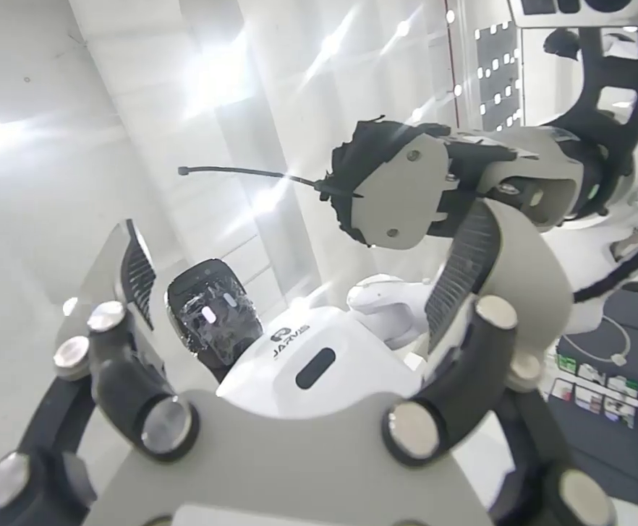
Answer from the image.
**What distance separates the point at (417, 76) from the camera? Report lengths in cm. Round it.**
465

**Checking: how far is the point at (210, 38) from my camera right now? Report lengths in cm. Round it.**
247

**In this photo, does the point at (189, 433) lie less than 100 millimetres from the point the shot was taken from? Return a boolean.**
True

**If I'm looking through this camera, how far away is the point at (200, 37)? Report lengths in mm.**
2422

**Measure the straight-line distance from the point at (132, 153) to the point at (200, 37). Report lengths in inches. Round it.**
48

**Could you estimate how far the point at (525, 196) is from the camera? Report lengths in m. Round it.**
0.17

